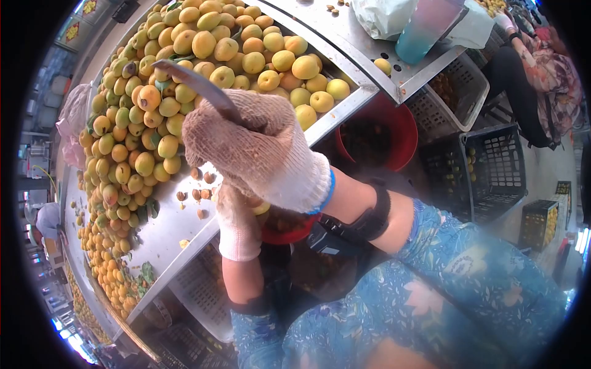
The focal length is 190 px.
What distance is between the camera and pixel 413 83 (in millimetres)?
281

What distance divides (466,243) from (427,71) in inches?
12.59

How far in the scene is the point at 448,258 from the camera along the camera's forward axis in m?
0.160

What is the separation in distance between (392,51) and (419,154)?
0.537 metres

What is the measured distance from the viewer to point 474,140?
26.15 inches

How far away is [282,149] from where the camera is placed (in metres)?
0.112

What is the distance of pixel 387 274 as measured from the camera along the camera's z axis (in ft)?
0.724

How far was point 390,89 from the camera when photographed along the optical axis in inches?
11.06

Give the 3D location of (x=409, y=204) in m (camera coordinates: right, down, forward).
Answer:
(0.118, 0.027, 0.201)

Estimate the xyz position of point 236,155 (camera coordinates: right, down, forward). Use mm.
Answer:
(-38, -14, 96)

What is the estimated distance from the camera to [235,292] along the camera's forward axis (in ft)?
0.710

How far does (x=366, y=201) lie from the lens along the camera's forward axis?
17.8 centimetres

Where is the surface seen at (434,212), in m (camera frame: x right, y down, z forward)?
(0.161, 0.039, 0.203)

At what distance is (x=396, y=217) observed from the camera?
18.7 cm
